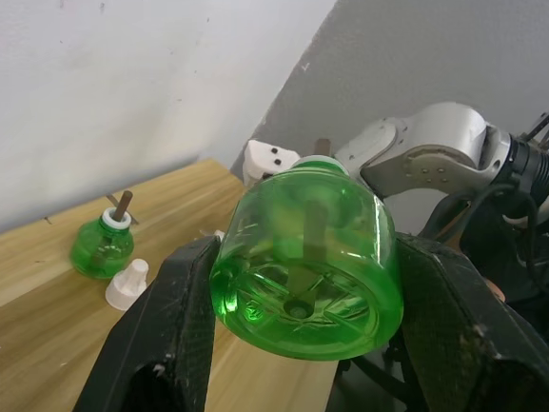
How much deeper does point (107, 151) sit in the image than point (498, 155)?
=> 3.8 inches
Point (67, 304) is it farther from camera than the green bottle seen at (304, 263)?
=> yes
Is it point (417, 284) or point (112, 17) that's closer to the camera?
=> point (417, 284)
